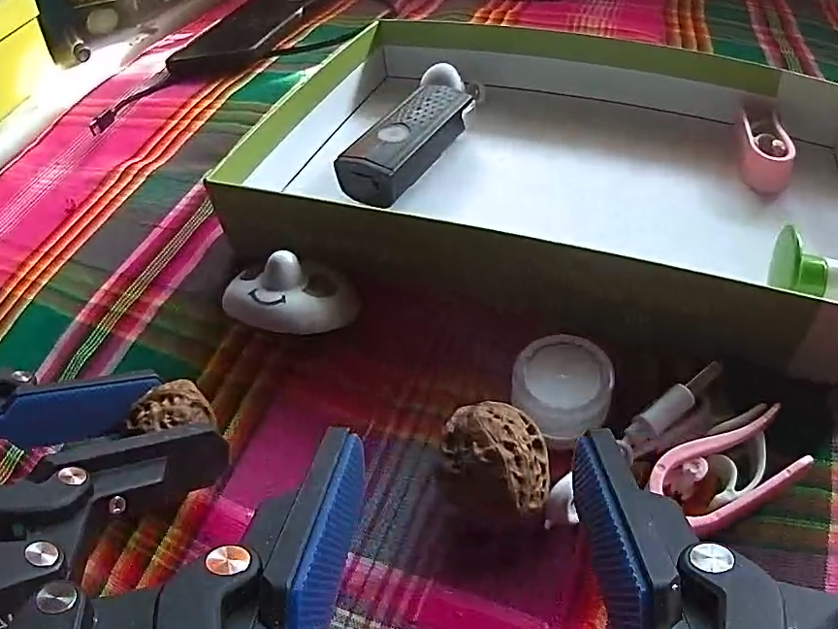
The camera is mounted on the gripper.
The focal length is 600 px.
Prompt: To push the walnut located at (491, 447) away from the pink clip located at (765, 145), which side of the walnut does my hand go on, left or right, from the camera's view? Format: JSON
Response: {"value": "right"}

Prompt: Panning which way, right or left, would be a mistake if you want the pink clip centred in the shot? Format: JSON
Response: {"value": "left"}

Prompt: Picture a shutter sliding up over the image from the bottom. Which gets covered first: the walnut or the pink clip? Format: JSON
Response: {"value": "the walnut"}

